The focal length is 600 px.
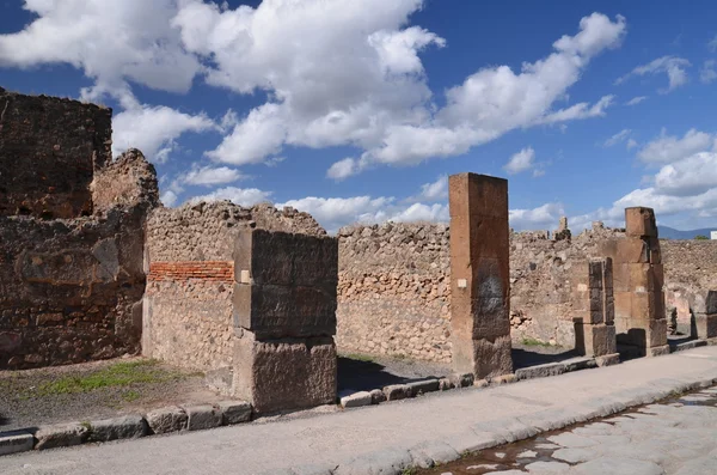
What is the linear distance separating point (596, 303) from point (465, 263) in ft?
13.5

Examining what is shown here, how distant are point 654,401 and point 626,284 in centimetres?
555

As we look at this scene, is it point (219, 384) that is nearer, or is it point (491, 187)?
point (219, 384)

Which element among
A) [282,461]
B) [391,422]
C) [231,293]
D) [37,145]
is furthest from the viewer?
[37,145]

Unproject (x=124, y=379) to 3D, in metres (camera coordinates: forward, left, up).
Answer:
(8.77, 3.44, -2.09)

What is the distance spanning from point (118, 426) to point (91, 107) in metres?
12.0

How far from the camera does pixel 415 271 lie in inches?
442

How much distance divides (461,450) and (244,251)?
3079 mm

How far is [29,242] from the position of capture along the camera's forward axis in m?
10.2

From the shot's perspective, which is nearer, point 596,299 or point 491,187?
point 491,187

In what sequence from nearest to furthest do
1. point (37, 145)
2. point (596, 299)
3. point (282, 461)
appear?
1. point (282, 461)
2. point (596, 299)
3. point (37, 145)

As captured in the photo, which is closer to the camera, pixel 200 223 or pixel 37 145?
pixel 200 223

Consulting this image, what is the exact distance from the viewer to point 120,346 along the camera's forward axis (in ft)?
37.0

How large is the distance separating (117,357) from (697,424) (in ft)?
31.1

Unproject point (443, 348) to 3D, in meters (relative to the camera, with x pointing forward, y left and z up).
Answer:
(10.68, -1.53, -1.99)

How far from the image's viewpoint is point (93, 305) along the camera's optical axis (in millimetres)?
10945

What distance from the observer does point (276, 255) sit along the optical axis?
672 centimetres

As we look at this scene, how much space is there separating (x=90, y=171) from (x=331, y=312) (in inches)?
434

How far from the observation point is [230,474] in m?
4.59

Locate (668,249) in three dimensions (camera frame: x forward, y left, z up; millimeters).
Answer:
(27672, -14412, -555)

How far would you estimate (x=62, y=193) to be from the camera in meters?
15.2

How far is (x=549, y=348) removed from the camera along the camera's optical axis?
1294 cm

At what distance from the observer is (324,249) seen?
714 centimetres
